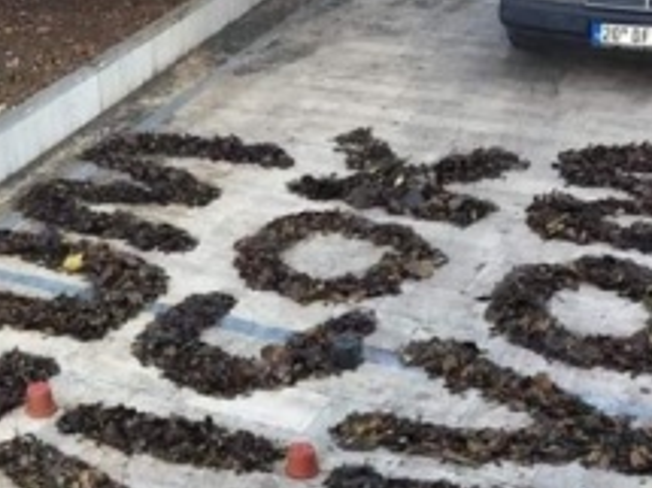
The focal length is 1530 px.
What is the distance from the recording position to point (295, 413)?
256 inches

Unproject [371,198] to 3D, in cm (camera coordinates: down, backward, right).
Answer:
(-24, -827, 23)

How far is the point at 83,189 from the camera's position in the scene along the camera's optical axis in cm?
851

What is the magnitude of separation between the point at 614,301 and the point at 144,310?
218 cm

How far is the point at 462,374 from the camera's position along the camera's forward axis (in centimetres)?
674

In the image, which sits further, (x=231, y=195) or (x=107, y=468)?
(x=231, y=195)

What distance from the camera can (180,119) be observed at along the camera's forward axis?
9423mm

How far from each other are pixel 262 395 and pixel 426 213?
1.89 meters

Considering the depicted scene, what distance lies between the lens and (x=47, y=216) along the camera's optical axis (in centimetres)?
821

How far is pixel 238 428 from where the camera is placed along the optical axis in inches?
252

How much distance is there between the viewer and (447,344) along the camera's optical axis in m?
6.96

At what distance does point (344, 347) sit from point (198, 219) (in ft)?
5.20

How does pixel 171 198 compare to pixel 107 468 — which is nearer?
pixel 107 468

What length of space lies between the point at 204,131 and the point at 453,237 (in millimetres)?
1985

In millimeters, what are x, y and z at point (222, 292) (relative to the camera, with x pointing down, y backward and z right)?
(234, -7428, -498)

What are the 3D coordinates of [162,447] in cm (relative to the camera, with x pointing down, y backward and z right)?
(83, -624, -67)

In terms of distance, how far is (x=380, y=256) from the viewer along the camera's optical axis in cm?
778

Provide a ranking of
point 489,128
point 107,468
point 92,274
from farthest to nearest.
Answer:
point 489,128 → point 92,274 → point 107,468

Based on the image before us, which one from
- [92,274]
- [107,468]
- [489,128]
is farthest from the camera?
[489,128]

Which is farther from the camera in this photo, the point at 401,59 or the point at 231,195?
the point at 401,59

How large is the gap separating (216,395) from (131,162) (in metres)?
2.54

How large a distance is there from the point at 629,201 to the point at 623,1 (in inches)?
59.6

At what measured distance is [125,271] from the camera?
757 centimetres
